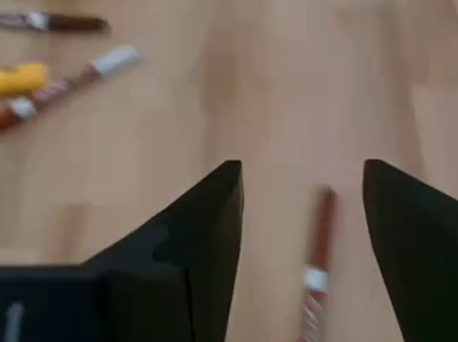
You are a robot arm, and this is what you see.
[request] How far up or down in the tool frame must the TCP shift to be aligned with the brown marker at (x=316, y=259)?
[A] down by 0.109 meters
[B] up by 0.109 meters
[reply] [A] down by 0.109 meters
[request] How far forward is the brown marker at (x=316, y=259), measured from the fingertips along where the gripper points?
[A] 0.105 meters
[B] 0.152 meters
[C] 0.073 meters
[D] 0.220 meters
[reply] [A] 0.105 meters
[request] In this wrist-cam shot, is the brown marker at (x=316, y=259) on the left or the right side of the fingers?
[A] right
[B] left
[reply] [A] right
